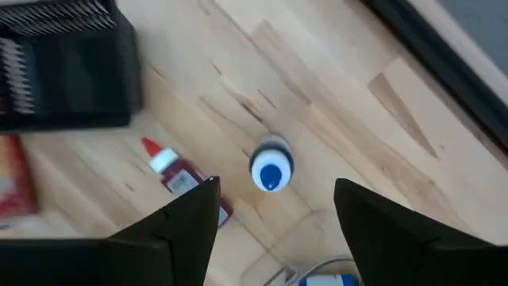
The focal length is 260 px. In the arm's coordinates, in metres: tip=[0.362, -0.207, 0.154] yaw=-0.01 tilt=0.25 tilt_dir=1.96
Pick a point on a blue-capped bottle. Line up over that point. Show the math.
Blue-capped bottle: at (272, 163)
Spot straight below the gripper: (278, 158)
Offset right in the image ≈ -0.004 m
Offset up in the image ≈ -0.003 m
Image right, in the arm's axes = (cos(yaw), sin(yaw)) = (cos(-0.01), sin(-0.01)) = (1.000, -0.010)
Image up, in the arm's axes = (-sin(yaw), cos(yaw)) = (0.010, 1.000)
Move = offset right × image right + offset up × image up = -0.004 × (1.000, -0.010) + (-0.003) × (0.010, 1.000) = (-0.004, -0.003) m
Target = tip + move = (0.362, -0.207) + (-0.004, -0.003) = (0.358, -0.210) m
Distance to move = √((-0.004)² + (-0.003)²) = 0.005 m
Lined up before moving (within 0.02 m)? 0.005 < 0.02, so yes
